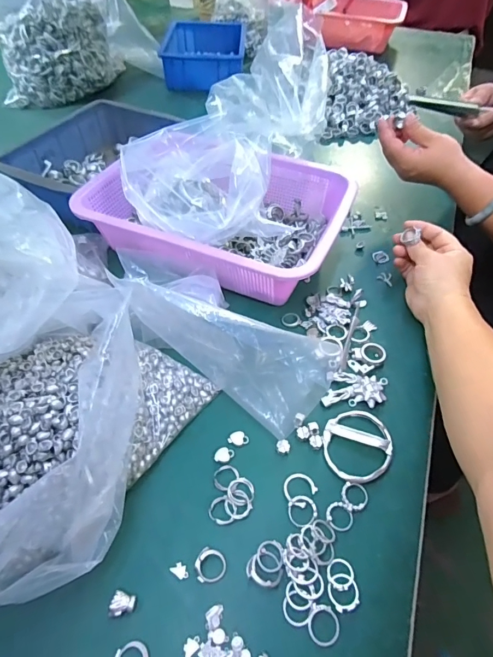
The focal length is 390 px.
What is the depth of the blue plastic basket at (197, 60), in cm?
92.8
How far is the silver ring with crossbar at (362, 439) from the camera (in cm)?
34.6
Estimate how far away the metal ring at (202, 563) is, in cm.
28.7
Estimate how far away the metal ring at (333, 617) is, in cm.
26.6
